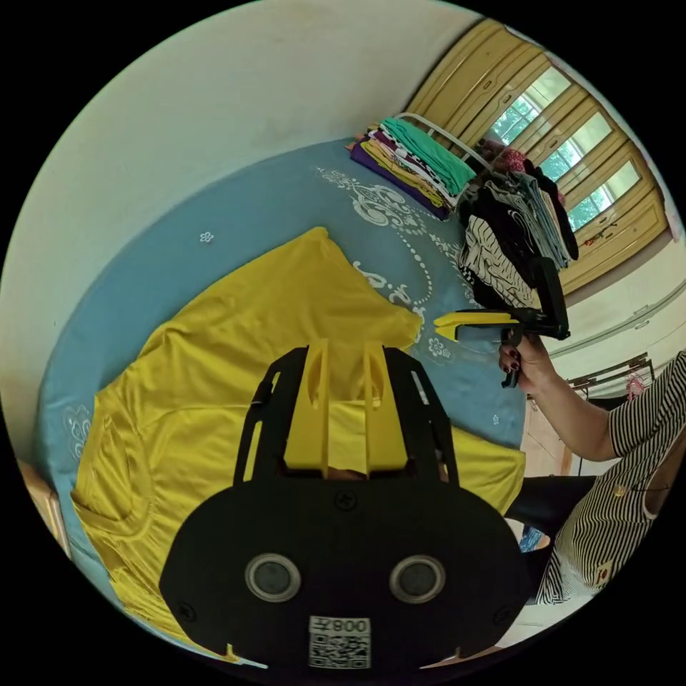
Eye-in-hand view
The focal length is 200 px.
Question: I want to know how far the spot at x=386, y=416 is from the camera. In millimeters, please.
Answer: 76 millimetres

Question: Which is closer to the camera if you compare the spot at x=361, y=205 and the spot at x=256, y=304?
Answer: The spot at x=256, y=304

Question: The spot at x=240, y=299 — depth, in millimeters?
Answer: 267 millimetres

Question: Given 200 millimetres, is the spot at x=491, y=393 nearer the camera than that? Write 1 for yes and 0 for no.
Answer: 0

